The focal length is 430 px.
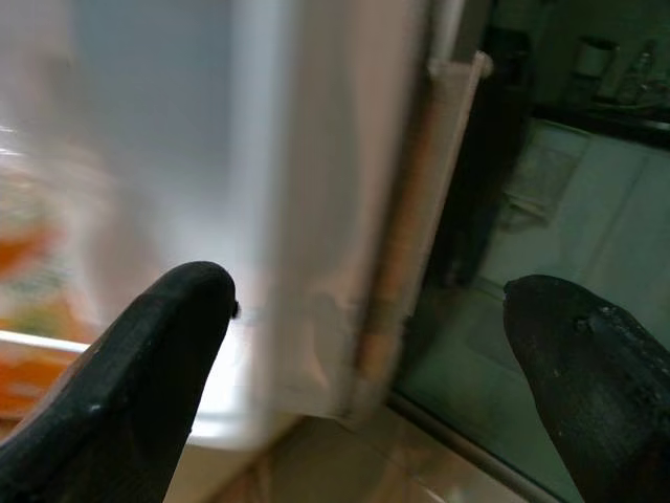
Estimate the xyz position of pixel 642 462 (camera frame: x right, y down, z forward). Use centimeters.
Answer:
(4.4, 3.1, 6.0)

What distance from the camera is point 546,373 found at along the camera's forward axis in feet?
0.266

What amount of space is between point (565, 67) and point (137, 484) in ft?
3.190

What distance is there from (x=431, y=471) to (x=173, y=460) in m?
0.947

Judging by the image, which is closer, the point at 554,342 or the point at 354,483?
the point at 554,342

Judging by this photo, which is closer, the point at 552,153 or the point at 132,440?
the point at 132,440

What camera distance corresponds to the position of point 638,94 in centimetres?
82.4

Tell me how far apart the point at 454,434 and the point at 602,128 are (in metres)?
0.715

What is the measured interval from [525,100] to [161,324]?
35.30 inches

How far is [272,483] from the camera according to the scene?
0.849 m

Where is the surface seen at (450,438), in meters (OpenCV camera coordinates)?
(0.257, 0.427, 0.939)

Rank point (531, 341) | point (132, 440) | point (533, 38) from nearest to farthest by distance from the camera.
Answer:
point (132, 440), point (531, 341), point (533, 38)

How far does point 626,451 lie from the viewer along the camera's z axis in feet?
0.207

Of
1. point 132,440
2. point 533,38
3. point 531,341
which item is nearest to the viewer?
point 132,440

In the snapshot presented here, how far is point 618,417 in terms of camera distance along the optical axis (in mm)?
64

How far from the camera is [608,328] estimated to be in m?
0.068

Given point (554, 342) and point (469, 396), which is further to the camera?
point (469, 396)

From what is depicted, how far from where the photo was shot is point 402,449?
916 millimetres

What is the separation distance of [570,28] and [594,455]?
95.1 centimetres

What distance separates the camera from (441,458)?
905 millimetres

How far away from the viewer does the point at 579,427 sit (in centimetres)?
7.2

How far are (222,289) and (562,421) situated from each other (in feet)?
0.235

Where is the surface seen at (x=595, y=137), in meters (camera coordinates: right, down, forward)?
(0.507, -0.211, 0.823)
